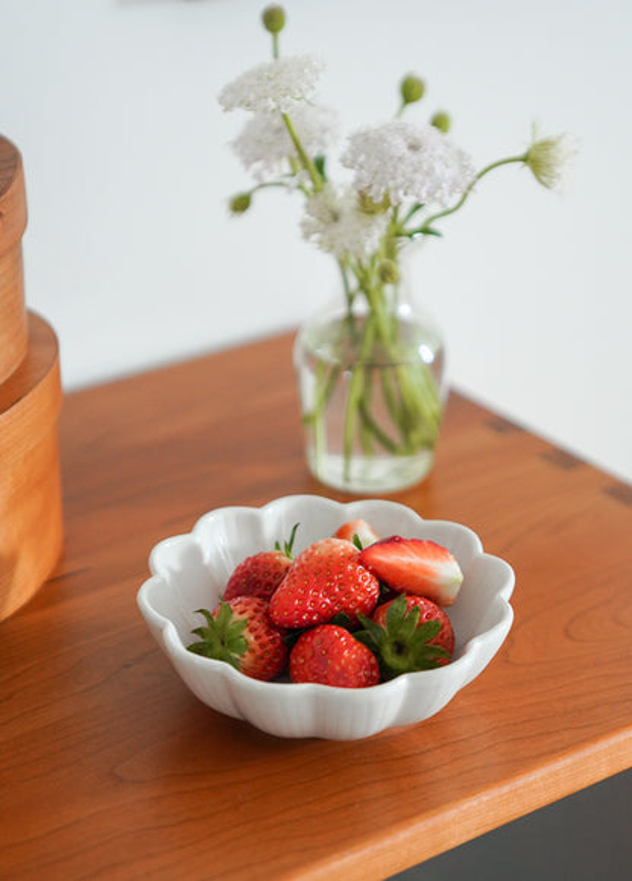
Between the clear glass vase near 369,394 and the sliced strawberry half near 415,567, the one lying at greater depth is the clear glass vase.
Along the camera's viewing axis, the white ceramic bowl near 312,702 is 61.3 cm out.
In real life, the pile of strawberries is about 9.8 cm long.
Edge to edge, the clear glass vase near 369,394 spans 6.9 cm.
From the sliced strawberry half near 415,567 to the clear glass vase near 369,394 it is 17.4 cm.
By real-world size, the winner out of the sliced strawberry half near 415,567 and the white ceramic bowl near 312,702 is the white ceramic bowl.
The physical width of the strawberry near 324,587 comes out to 3.9 cm.
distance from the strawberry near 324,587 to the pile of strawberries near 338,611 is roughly 1.1 cm
